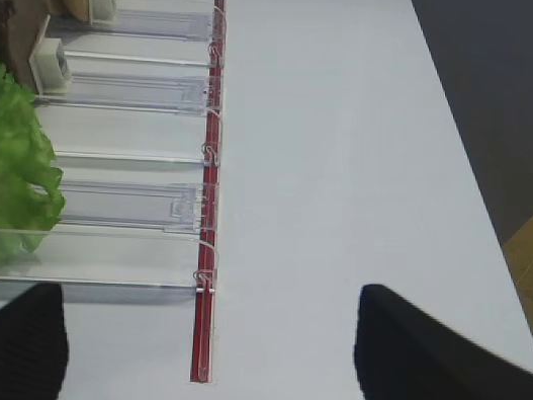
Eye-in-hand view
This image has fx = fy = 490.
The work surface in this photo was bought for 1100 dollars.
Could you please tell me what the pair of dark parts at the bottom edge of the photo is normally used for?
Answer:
Gripping and picking up objects.
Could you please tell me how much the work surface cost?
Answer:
1100 dollars.
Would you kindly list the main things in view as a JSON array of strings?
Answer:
["white surface", "red strip", "clear rack-like bars or panels", "crinkled green leaf-like item", "small white blocks", "brown item at the left edge", "dark gripper fingers"]
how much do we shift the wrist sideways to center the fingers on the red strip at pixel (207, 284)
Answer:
0.3 centimeters left.
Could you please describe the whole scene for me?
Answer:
The view looks down on a plain white surface, with two dark gripper fingers at the bottom edge. On the left are a red strip, a row of clear, rack-like bars or panels, and a crinkled green item that looks like a leaf. A darker area and a bit of brown flooring can be seen past the surface on the right.
